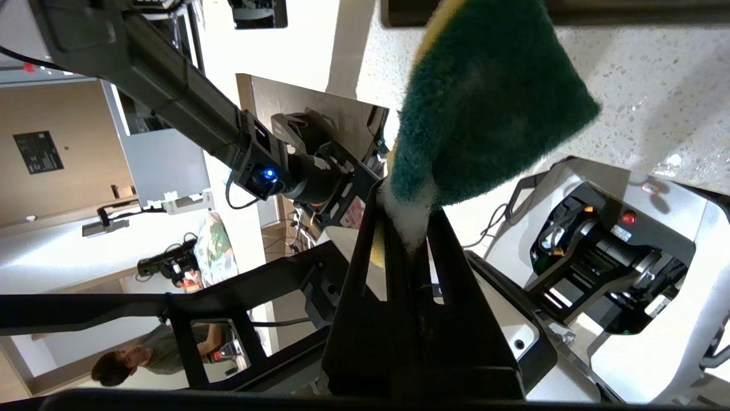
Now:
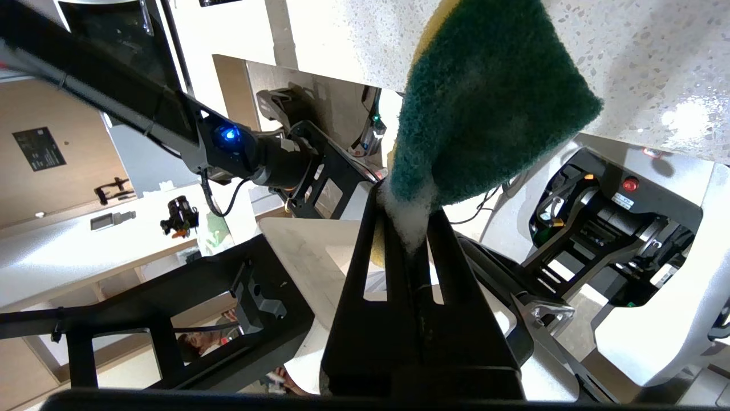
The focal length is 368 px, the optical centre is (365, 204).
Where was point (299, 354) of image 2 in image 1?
hidden
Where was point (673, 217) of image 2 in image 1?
[668, 250]
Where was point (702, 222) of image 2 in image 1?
[694, 256]
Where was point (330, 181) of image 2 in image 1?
[357, 198]
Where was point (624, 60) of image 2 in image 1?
[659, 112]
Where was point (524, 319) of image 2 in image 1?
[546, 332]
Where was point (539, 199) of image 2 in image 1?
[540, 228]
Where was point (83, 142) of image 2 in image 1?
[84, 148]
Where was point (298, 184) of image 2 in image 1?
[326, 200]
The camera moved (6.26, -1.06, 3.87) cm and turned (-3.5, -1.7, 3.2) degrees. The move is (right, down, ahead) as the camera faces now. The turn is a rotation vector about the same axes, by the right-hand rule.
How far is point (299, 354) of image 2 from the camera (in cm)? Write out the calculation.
Same point in image 1: hidden, so can't triangulate
Estimated depth ≈ 25.2 cm
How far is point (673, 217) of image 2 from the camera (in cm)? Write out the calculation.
Same point in image 1: (668, 250)
Lens distortion: small
Corrected for the turn = (668, 250) rotated by (3.5, 1.7, -3.2) degrees = (687, 211)
Parallax in x = 687 - 673 = 14 px
Pixels from centre = 687 - 365 = 322 px
Depth = (focal length * move right - pixels from centre * move ahead) / parallax = (368 * 6.26 - 322 * 3.87) / 14 = (2303.68 - 1246.14) / 14 = 1057.54 / 14 = 75.5 cm
